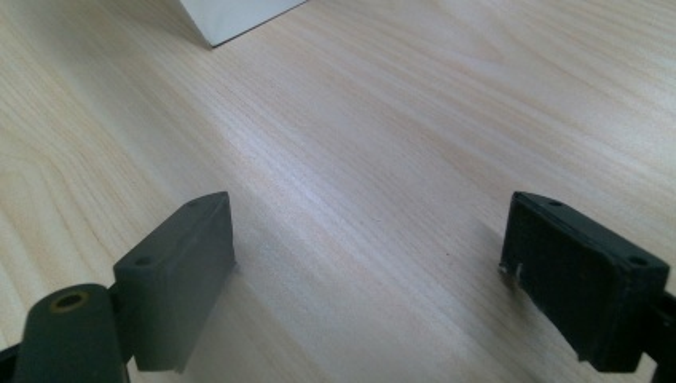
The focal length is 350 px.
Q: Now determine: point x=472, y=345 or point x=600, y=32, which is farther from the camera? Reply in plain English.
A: Probably point x=600, y=32.
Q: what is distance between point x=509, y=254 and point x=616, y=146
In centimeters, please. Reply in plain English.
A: Just about 6.8 cm.
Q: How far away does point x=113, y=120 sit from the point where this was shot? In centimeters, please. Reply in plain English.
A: It's roughly 13.0 cm from the lens.
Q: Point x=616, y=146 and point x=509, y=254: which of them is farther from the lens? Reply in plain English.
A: Point x=616, y=146 lies farther out.
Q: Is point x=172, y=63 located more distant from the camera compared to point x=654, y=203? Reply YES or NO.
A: YES.
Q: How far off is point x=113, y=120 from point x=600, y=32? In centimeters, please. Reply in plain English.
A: I'd say 20.6 cm.
